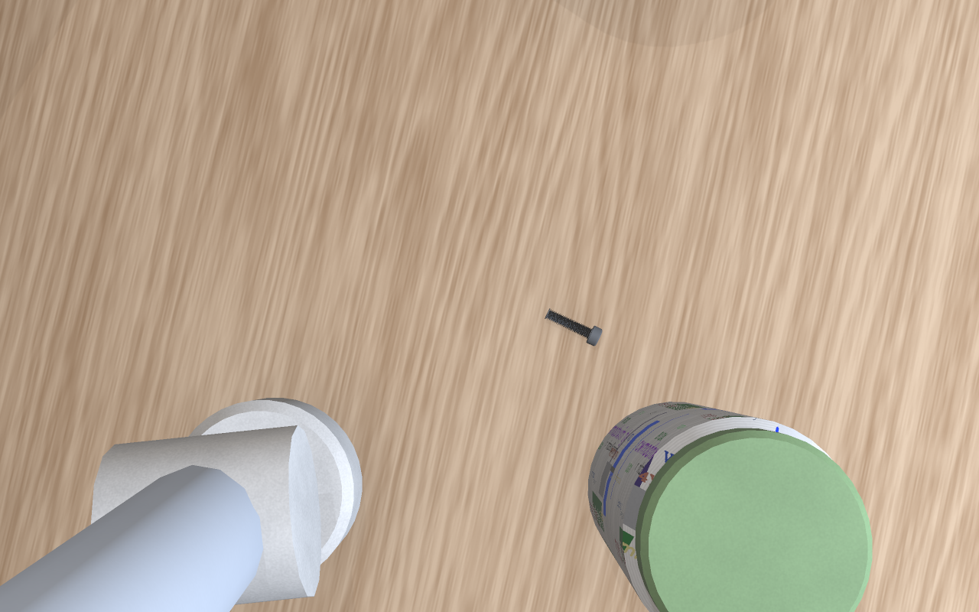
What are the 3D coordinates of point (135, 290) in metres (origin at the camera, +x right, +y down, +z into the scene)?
(-0.145, -0.006, 0.458)

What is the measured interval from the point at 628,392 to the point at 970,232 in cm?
15.6

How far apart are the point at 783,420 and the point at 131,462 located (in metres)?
0.26

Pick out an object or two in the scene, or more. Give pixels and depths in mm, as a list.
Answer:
- bolt [576,327]: 451 mm

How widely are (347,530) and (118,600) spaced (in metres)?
0.22

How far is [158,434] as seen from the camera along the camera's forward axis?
1.493ft

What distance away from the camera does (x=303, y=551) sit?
34.0cm

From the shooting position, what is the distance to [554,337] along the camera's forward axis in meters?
0.46

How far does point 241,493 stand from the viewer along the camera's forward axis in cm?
32.3

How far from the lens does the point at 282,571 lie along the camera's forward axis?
0.33m

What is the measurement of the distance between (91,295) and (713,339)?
0.26 meters

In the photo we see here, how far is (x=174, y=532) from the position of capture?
0.27 m

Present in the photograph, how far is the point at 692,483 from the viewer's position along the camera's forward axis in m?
0.31

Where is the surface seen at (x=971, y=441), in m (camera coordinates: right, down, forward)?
(0.197, 0.055, 0.454)

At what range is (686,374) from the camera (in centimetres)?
45.6

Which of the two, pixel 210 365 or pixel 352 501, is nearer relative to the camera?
pixel 352 501

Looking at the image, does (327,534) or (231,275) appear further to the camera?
(231,275)

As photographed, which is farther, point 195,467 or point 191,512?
point 195,467
